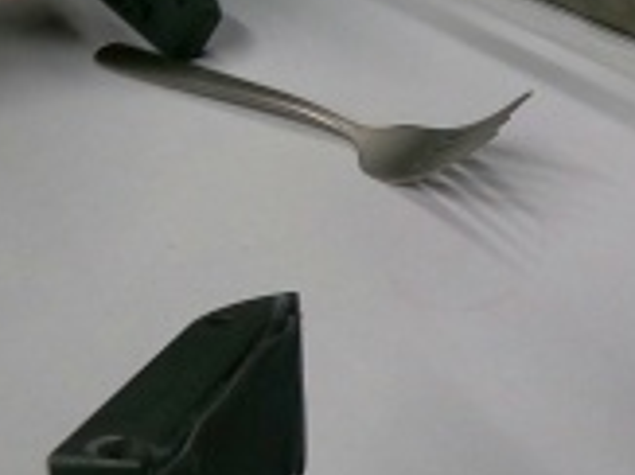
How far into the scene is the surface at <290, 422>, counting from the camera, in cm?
9.2

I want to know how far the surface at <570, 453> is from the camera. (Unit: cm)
15.6

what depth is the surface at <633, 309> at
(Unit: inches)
6.9

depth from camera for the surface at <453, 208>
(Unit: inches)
8.6

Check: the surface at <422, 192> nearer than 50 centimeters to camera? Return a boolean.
True

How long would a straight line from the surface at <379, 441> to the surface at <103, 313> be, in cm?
9.0

